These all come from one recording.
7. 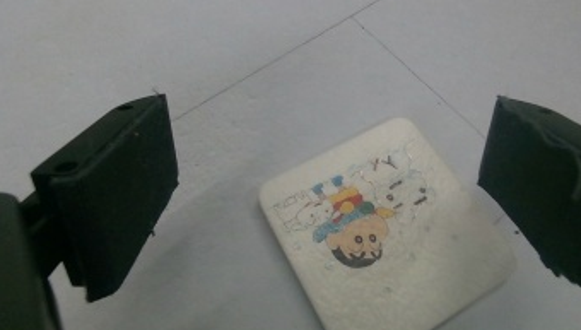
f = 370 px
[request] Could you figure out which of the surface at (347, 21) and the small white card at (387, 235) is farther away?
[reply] surface at (347, 21)
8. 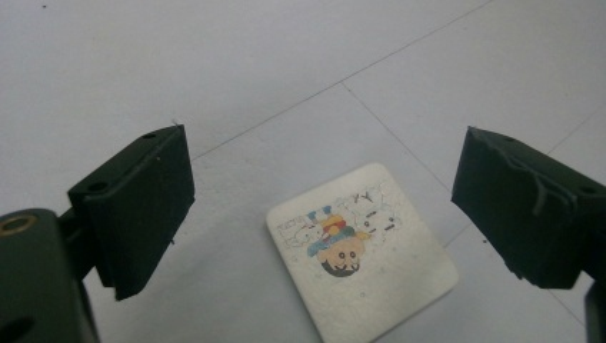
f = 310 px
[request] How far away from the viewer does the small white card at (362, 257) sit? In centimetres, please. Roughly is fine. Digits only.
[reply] 12
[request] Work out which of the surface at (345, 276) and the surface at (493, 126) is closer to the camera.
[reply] surface at (345, 276)
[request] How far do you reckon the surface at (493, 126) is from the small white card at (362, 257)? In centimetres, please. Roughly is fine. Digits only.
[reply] 10
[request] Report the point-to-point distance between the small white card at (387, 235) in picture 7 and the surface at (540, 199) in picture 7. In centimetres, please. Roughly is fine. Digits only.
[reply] 4
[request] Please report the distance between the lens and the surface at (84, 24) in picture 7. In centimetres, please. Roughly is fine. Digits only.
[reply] 15
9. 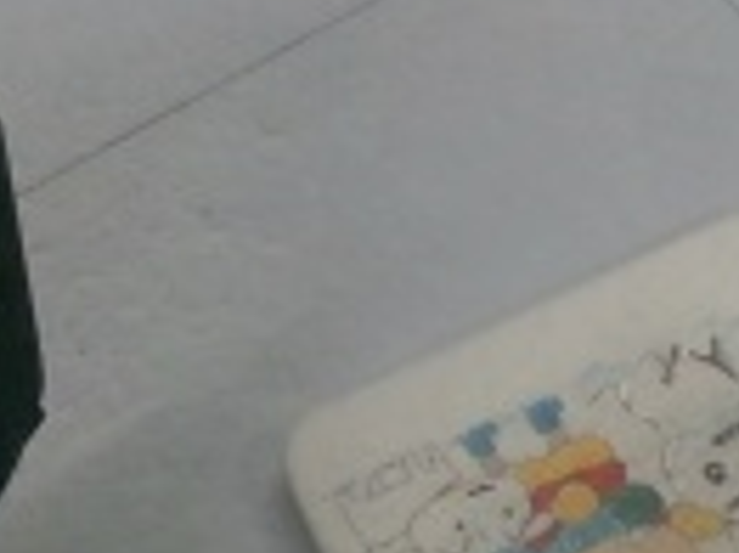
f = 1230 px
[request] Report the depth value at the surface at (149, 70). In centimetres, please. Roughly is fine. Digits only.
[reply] 14
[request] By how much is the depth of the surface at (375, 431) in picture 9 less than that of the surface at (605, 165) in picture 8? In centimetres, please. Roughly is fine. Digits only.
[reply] 3
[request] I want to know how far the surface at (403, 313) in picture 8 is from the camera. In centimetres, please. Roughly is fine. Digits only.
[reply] 11
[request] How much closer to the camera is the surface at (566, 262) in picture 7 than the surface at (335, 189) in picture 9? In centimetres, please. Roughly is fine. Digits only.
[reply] 7
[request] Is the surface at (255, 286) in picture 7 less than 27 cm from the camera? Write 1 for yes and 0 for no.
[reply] 1
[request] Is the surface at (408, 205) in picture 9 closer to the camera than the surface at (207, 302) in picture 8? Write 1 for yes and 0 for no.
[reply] 0
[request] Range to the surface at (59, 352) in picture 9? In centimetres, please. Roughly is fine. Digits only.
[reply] 13
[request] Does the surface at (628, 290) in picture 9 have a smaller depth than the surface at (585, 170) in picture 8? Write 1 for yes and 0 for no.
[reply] 1
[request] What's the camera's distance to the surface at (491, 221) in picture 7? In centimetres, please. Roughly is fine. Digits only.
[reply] 11
